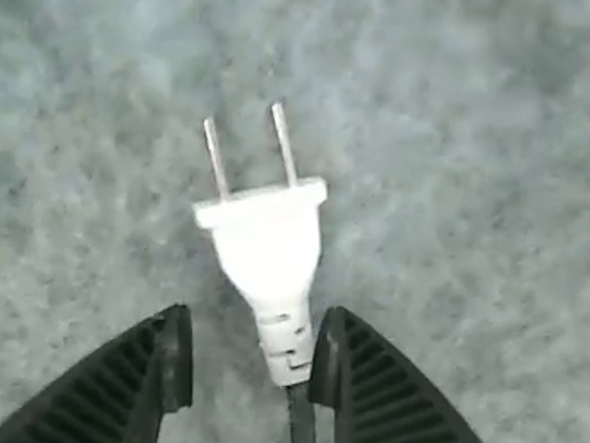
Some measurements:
> From this vantage point, how far off is the spot at x=350, y=172? Roughly is fine.
13 centimetres
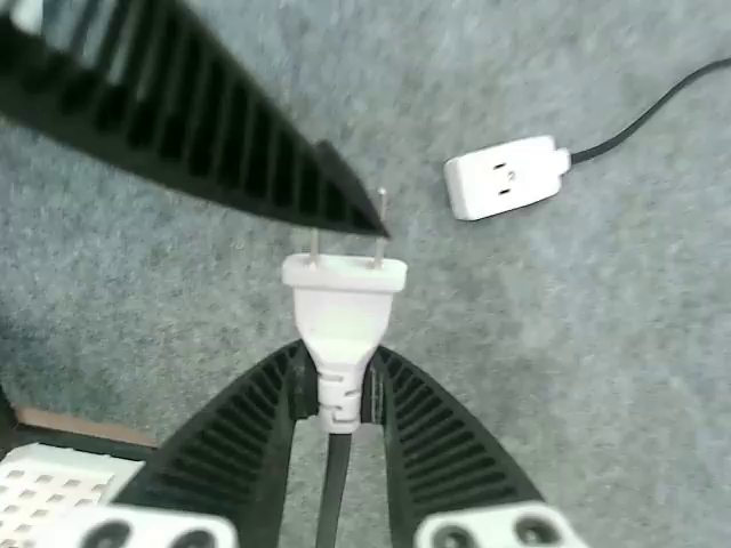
> From this vantage point, how far off is the spot at x=467, y=389? Roughly is fine.
27 centimetres
